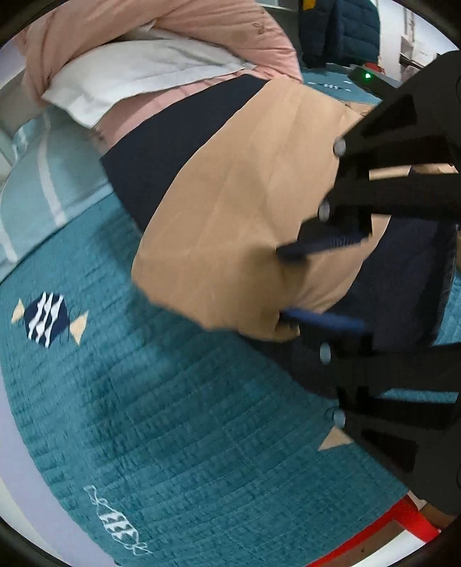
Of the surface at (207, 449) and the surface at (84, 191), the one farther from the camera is the surface at (84, 191).
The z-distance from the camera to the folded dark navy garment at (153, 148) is 5.6in.
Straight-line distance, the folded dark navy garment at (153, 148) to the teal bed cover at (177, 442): 9.7in.
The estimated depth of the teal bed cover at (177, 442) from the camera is 5.9in.
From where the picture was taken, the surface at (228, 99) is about 5.8in away.
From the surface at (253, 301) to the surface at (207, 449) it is 5.4in.
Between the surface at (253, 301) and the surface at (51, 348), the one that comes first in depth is the surface at (253, 301).
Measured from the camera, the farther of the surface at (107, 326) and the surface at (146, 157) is the surface at (107, 326).
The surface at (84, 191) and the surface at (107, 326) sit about 7.6in from each other.
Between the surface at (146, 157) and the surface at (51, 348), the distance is 9.1in.
